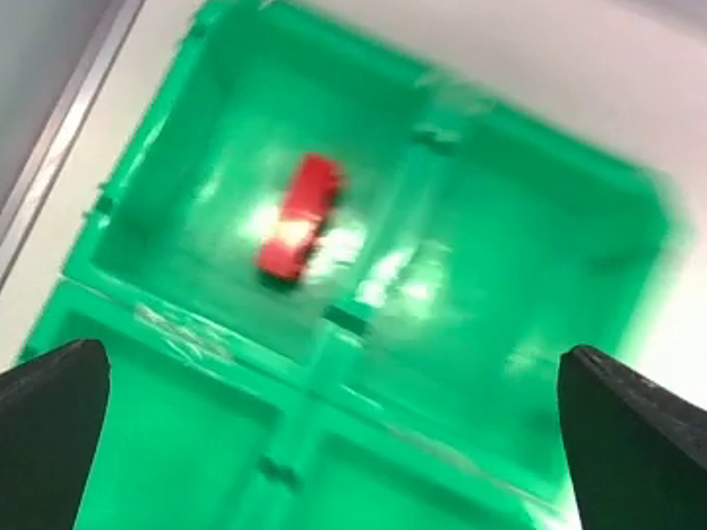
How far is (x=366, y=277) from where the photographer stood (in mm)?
339

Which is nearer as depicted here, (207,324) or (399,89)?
(207,324)

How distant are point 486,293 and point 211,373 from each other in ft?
0.538

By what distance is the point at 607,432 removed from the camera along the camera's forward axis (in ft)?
0.388

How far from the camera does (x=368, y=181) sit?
421 mm

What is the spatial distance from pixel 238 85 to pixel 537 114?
17.1cm

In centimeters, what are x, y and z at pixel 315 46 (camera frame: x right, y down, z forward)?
(-2.0, -11.2, 39.4)

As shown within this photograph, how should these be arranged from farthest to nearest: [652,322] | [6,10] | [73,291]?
[652,322]
[6,10]
[73,291]

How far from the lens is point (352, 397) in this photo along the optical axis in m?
0.330

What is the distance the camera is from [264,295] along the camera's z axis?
0.407m

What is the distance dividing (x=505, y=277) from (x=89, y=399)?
31.1cm

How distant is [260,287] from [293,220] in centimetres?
4.6

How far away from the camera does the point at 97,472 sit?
38.9cm

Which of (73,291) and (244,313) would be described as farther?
(244,313)

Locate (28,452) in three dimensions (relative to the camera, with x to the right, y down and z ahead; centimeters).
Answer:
(-4.9, 2.8, 11.4)

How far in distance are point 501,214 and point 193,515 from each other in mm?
229

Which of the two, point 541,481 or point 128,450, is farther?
point 128,450

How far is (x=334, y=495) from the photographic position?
396 millimetres

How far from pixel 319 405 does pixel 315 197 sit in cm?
11.1

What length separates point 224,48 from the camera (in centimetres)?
37.9

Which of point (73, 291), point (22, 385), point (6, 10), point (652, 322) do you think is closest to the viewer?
point (22, 385)

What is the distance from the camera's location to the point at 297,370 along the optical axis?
33.0 cm

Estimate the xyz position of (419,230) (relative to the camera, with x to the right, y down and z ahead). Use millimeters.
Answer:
(36, -19, 421)
